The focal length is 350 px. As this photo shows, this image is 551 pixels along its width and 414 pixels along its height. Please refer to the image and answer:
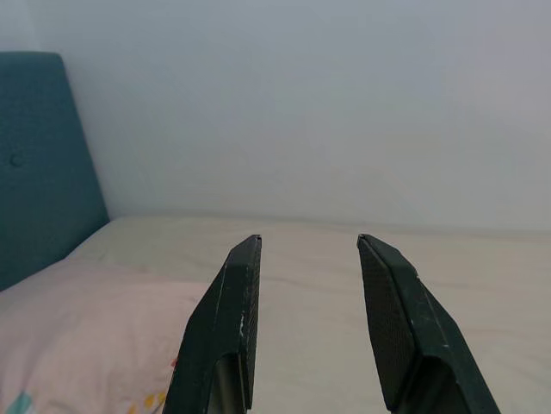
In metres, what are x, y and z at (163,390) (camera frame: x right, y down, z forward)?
(-0.161, 0.271, 0.496)

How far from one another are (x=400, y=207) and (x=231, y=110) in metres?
0.476

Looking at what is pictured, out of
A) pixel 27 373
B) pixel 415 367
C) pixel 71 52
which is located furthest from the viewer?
pixel 71 52

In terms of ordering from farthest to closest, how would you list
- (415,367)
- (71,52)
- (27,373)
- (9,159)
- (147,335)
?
(71,52)
(9,159)
(147,335)
(27,373)
(415,367)

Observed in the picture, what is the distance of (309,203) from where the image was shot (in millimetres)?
895

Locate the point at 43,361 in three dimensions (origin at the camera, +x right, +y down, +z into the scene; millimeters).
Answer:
(-276, 191, 411)

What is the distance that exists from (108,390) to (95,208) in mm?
653

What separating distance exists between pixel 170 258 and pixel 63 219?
0.303m

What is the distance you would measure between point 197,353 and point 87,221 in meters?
1.003

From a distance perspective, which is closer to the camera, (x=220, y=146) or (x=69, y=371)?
(x=69, y=371)

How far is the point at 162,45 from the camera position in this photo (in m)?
0.812

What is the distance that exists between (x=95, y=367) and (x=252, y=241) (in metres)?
0.438

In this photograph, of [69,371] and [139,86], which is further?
[139,86]

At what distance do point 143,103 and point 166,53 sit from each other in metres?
0.135

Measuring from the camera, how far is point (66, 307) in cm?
48.4

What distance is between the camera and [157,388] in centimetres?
48.7

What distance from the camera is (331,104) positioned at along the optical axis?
0.792 meters

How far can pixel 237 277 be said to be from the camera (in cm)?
8.2

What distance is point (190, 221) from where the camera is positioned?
946 mm

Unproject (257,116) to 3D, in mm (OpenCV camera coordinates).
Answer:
(-42, -200, 830)

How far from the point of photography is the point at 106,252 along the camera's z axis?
0.839 m

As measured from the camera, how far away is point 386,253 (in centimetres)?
9.3

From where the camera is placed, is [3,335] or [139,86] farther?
[139,86]
